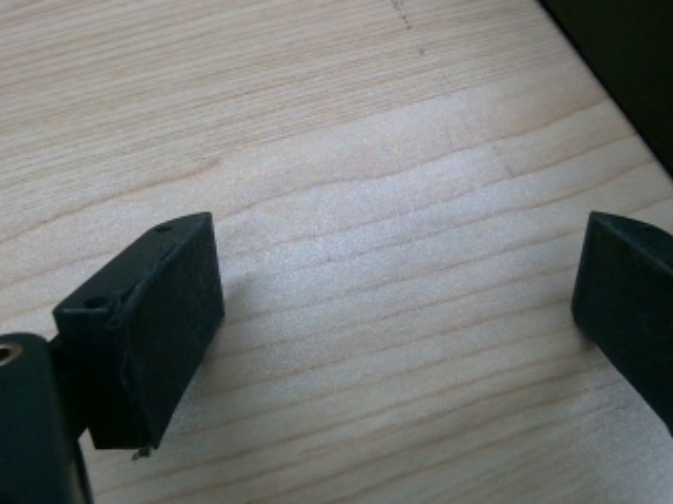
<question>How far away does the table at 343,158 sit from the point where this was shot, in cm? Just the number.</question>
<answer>11.8</answer>
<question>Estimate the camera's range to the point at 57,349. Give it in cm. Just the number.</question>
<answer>6.8</answer>
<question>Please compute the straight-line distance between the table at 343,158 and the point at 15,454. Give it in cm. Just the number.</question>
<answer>8.9</answer>
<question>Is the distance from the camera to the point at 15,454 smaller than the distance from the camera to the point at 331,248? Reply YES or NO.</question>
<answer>YES</answer>
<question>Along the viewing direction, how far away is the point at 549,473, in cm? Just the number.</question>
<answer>8.5</answer>
